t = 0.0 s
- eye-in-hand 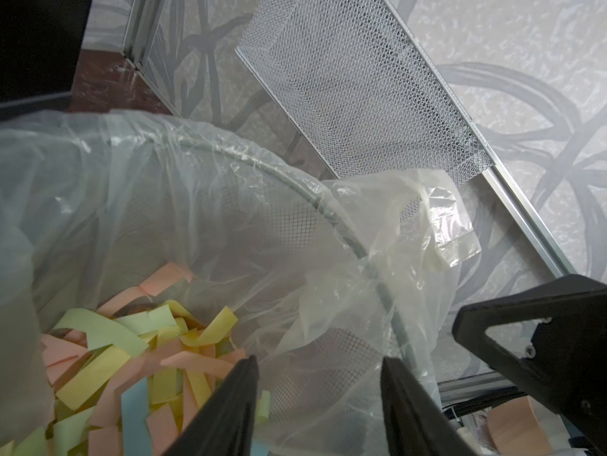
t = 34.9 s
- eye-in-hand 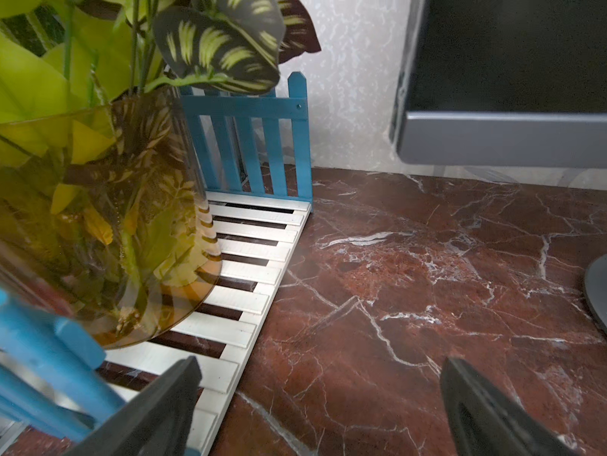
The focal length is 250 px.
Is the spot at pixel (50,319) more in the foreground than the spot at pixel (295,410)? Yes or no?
yes
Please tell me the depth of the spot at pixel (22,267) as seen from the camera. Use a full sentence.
The z-distance from the camera to the spot at pixel (22,267) is 0.167 meters.
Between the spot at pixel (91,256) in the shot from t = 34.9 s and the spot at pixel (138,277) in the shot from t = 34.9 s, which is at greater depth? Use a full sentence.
Of the spot at pixel (91,256) in the shot from t = 34.9 s and the spot at pixel (138,277) in the shot from t = 34.9 s, the more distant from the viewpoint is the spot at pixel (138,277) in the shot from t = 34.9 s.
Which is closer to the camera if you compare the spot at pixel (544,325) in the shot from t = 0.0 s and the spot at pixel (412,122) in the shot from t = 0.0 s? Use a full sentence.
For the spot at pixel (544,325) in the shot from t = 0.0 s versus the spot at pixel (412,122) in the shot from t = 0.0 s, closer to the camera is the spot at pixel (544,325) in the shot from t = 0.0 s.
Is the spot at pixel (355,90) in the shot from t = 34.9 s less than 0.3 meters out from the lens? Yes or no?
no
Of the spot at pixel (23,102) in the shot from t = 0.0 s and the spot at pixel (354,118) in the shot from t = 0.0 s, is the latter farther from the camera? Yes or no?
yes
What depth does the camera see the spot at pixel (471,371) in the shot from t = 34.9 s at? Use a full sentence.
From the lens, the spot at pixel (471,371) in the shot from t = 34.9 s is about 0.078 meters away.
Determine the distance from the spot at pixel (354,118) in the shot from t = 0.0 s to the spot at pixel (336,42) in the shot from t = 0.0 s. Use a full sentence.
The spot at pixel (354,118) in the shot from t = 0.0 s and the spot at pixel (336,42) in the shot from t = 0.0 s sit about 0.114 meters from each other.
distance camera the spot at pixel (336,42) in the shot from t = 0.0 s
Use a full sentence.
Measured from the camera, the spot at pixel (336,42) in the shot from t = 0.0 s is 0.411 meters away.
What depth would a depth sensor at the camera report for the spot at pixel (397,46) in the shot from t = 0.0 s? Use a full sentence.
As far as I can tell, the spot at pixel (397,46) in the shot from t = 0.0 s is 0.362 meters from the camera.
